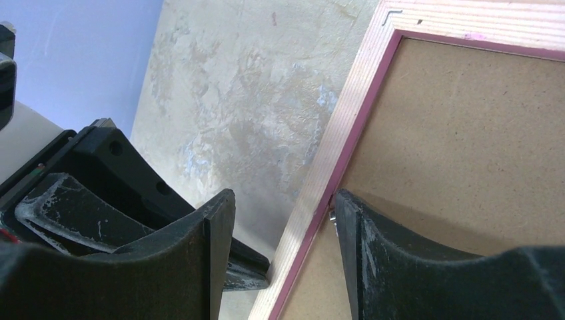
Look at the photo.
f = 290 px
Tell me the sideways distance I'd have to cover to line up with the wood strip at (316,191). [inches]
Looks like 0.7 in to the right.
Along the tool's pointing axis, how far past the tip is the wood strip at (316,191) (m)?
Approx. 0.006 m.
